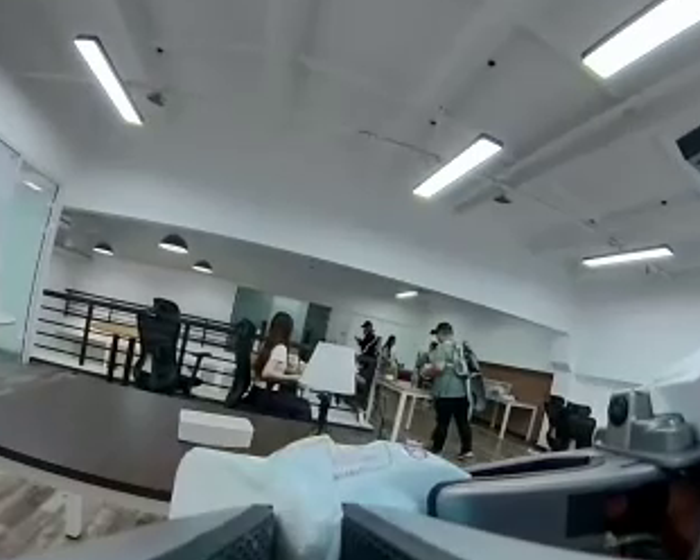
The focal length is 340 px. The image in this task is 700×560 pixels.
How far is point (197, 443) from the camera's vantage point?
837 mm

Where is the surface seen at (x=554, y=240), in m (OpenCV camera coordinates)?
(3.147, -0.686, 5.052)

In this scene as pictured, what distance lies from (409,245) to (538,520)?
4.859 meters

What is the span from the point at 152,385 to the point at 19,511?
154.7cm

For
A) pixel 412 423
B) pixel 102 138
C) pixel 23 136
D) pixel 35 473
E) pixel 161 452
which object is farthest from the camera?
pixel 412 423

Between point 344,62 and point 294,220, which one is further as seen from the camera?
point 294,220

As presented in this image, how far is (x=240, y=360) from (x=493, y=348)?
525.6 cm

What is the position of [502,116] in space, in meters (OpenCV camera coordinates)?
(1.527, -1.663, 3.286)

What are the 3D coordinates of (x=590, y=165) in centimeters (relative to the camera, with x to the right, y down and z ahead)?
(261.7, -131.5, 342.6)

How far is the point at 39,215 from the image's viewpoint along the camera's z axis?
3127mm

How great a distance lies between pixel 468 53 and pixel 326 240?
2.654m

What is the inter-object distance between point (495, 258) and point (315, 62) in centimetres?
377.6

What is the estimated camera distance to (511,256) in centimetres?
540.7

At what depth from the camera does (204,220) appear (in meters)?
4.089

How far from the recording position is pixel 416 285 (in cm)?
479.3

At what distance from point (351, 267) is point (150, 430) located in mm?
3813

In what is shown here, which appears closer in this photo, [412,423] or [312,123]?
[312,123]

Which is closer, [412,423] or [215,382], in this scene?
[215,382]

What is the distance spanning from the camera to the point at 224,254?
579.8 centimetres

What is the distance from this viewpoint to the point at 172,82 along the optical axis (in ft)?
11.369

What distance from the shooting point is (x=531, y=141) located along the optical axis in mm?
3470

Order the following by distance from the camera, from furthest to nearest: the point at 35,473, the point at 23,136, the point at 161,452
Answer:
the point at 23,136 → the point at 161,452 → the point at 35,473

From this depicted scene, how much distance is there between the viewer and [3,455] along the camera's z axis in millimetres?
469
